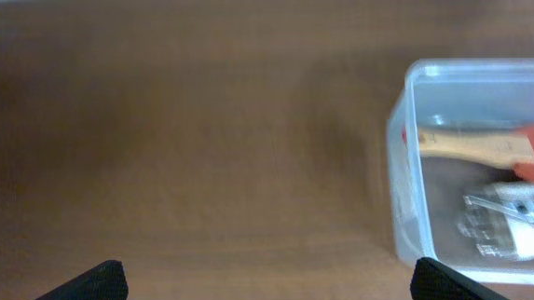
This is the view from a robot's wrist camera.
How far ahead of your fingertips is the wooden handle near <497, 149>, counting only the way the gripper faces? 22.7 cm
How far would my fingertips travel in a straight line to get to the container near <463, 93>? 31.5 cm
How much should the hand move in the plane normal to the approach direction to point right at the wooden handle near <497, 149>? Right: 24.2 cm, then down: 5.1 cm
